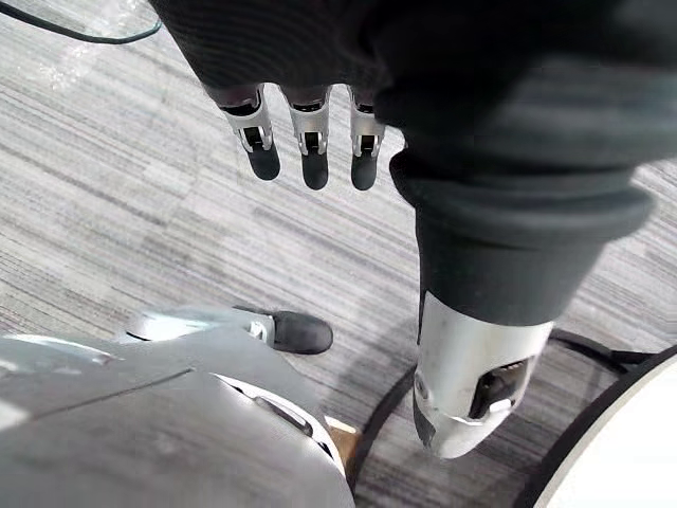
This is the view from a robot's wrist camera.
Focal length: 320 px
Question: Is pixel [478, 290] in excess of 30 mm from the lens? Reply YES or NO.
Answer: YES

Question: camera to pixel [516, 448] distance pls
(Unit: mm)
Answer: Somewhere near 559 mm.

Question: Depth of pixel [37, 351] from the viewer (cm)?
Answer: 14.7 cm from the camera.

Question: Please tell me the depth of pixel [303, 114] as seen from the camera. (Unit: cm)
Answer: Estimated at 15.2 cm.

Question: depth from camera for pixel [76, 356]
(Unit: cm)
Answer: That's 14.9 cm.

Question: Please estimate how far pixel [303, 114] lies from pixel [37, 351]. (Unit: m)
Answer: 0.166 m

